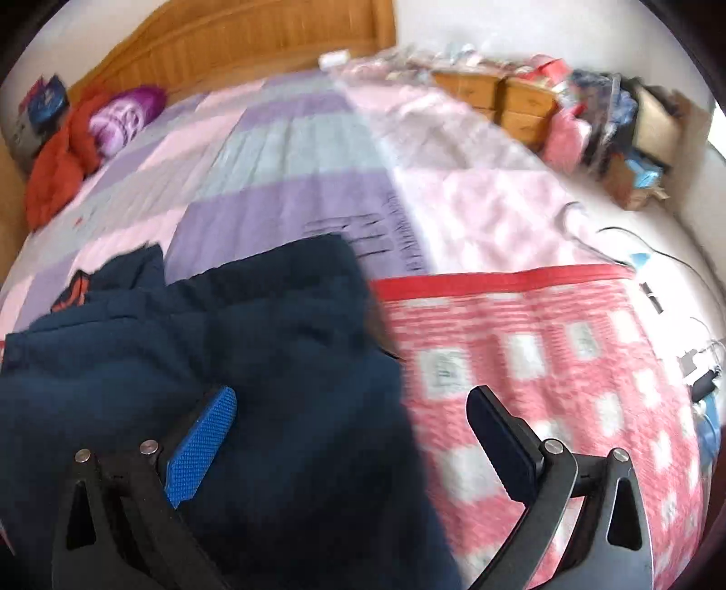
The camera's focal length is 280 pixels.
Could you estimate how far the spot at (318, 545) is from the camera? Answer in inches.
Depth: 4.5 inches.
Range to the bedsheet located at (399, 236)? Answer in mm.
It's roughly 288 millimeters from the lens.
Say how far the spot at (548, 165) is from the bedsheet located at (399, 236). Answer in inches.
About 68.9 inches.
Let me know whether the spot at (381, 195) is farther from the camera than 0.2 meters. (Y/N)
Y
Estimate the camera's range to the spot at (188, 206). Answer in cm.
It's 37.0 centimeters away.
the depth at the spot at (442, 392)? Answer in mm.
It's about 193 millimeters away.
